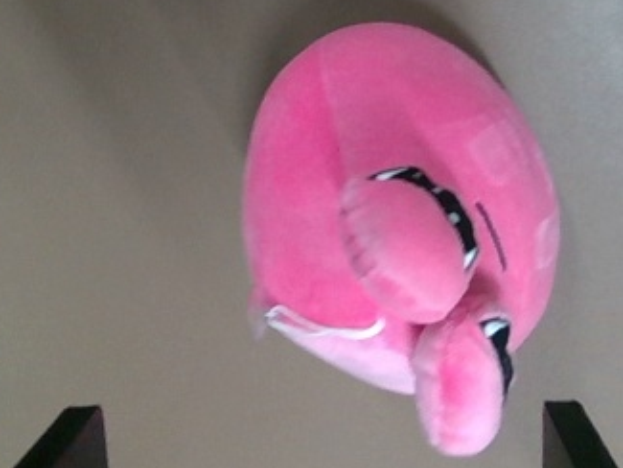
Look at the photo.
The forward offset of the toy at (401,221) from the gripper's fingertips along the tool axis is 0.089 metres.
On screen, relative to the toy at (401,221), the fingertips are lower.
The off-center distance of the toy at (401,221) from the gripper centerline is 0.021 metres to the right.
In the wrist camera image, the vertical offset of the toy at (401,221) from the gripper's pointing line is 0.025 metres up.
